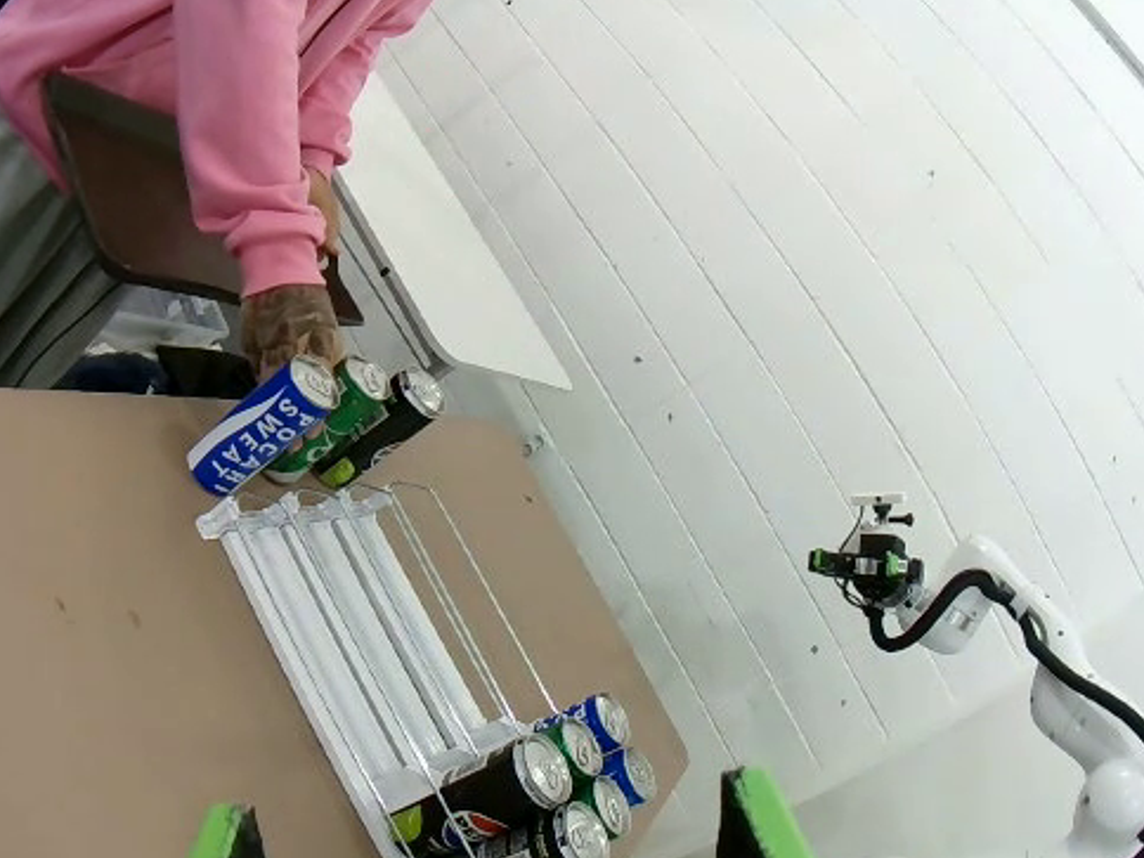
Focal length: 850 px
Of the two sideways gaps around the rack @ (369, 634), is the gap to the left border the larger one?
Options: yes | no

no

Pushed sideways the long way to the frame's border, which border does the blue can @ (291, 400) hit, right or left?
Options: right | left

right

